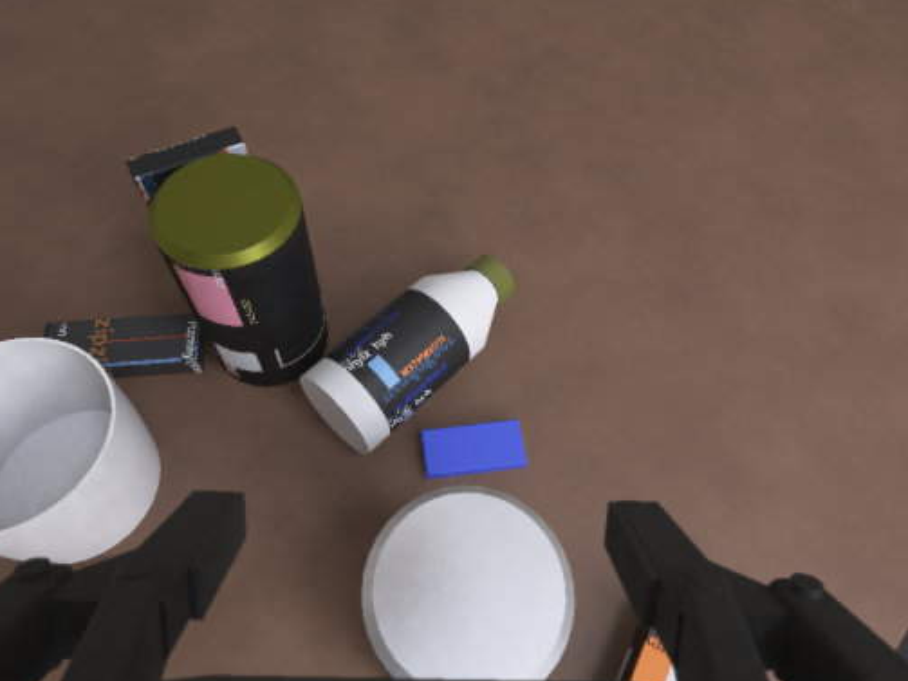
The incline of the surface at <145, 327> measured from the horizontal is 0 degrees.
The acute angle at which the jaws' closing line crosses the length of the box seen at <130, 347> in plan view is 7 degrees.
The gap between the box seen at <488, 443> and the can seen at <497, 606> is 3.7 cm.
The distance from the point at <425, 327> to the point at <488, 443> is 7.3 cm.
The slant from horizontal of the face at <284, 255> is 89 degrees.
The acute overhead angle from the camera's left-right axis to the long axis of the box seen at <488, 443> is 8 degrees.
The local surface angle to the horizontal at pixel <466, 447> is 0 degrees.
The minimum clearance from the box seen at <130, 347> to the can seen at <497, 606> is 15.9 cm.
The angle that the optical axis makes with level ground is 60 degrees.
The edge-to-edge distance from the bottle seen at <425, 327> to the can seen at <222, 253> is 1.3 cm.
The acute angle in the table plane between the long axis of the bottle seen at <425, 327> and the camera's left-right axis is 47 degrees.
